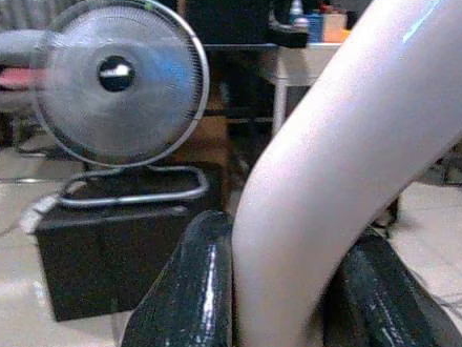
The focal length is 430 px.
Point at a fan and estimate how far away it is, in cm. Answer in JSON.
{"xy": [121, 92], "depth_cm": 100.9}
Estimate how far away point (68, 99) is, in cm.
101.2
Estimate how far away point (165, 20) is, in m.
1.030
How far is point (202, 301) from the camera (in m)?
0.062
